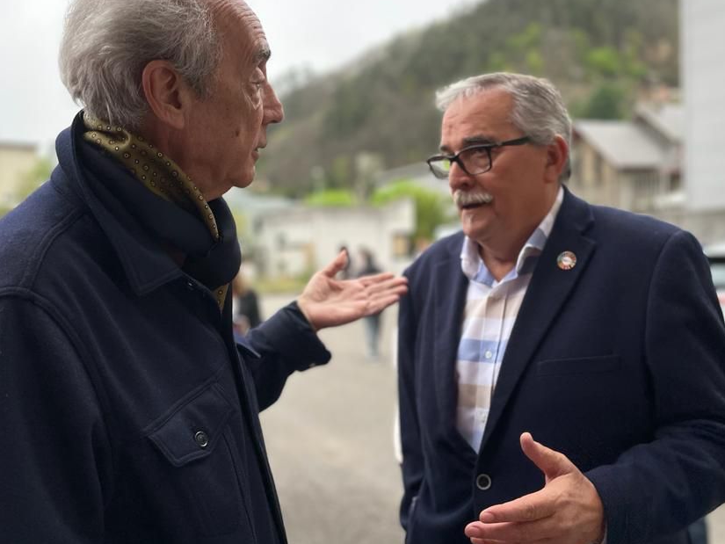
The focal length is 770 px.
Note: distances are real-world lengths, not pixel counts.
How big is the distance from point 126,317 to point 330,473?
16.9ft

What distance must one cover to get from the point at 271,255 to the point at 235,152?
132 ft

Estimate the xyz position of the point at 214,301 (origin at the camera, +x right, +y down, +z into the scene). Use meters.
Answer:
(-0.28, 0.05, 1.49)

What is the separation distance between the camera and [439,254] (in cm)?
251

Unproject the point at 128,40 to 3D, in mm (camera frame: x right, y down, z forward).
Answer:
(-414, -410, 1385)

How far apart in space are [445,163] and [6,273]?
1447 mm

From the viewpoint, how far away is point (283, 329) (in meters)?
2.11

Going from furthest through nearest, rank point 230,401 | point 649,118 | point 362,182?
point 362,182, point 649,118, point 230,401

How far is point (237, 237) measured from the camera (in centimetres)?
169

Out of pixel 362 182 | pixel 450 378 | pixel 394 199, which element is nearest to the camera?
pixel 450 378

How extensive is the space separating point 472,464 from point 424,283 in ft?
2.14

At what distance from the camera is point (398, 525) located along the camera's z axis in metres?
5.05

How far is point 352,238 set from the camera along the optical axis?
36835 mm

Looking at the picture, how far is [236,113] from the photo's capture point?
60.3 inches

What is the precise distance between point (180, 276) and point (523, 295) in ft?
3.44

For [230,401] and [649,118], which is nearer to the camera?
[230,401]

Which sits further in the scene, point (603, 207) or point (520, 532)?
point (603, 207)

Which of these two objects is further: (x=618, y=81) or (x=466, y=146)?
(x=618, y=81)

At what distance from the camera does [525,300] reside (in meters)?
2.02

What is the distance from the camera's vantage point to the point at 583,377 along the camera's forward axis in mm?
1864

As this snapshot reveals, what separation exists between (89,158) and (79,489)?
0.56 metres

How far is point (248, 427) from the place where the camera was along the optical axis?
1.54m

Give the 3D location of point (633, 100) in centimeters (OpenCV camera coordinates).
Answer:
(2521, -1596, 7096)
